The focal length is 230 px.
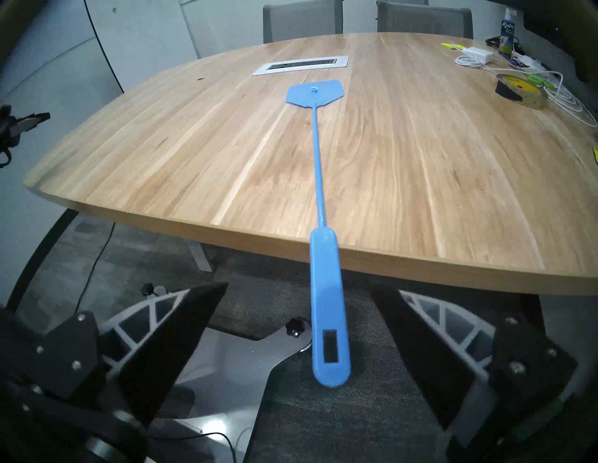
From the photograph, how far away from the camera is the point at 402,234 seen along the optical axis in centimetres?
18.0

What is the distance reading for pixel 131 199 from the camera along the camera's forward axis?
0.276 m

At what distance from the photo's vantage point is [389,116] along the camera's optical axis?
1.013 feet

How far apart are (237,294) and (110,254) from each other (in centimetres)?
101.2

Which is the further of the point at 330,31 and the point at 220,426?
the point at 330,31

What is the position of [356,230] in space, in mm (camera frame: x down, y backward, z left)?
(3, -190, -51)

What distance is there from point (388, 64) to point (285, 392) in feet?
3.290

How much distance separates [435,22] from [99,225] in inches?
96.98

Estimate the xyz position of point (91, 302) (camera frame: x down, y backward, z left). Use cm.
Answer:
(43.9, -109.6, 116.6)

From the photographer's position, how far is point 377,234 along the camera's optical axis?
7.24 inches

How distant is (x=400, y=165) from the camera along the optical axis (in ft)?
0.772

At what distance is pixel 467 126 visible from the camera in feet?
0.882

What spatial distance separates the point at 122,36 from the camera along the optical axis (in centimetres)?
151.9

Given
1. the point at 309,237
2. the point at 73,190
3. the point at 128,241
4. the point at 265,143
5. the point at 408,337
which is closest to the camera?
the point at 408,337

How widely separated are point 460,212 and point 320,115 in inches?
9.73

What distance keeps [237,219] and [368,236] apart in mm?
123

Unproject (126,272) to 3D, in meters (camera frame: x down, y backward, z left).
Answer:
(0.270, -1.205, 0.985)

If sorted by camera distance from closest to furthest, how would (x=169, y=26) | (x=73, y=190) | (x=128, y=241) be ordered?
(x=73, y=190), (x=128, y=241), (x=169, y=26)

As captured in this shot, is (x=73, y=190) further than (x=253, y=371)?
No

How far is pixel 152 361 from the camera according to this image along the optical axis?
0.208 ft

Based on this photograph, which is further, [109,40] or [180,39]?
[180,39]

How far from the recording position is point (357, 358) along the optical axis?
0.750 meters

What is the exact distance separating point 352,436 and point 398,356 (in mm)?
301
